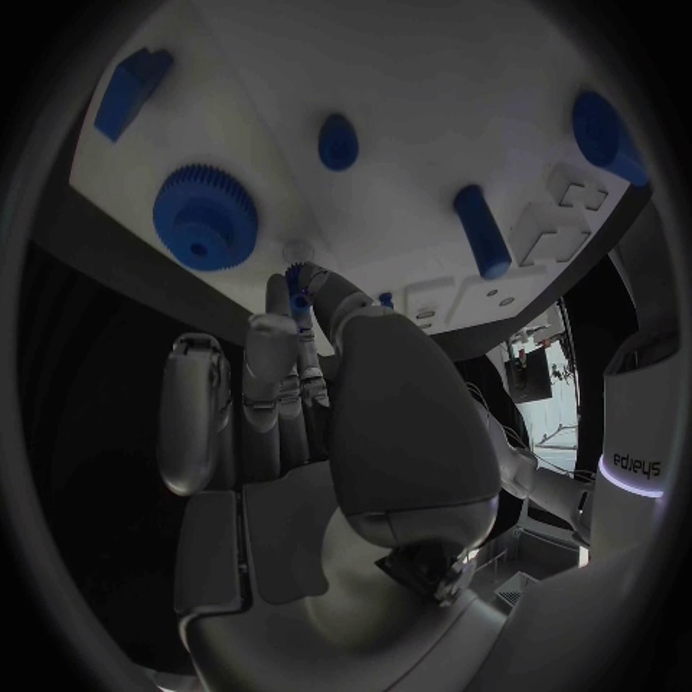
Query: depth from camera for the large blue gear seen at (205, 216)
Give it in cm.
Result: I'd estimate 7.2 centimetres.
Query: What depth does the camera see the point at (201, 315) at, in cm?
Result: Looks like 19.1 centimetres.
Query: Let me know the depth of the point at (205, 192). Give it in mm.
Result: Close to 65 millimetres.
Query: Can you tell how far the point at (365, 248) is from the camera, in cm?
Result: 11.7 centimetres or so.
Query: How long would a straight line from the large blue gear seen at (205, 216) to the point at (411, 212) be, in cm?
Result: Approximately 10.5 centimetres.
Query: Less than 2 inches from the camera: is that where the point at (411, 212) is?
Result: no
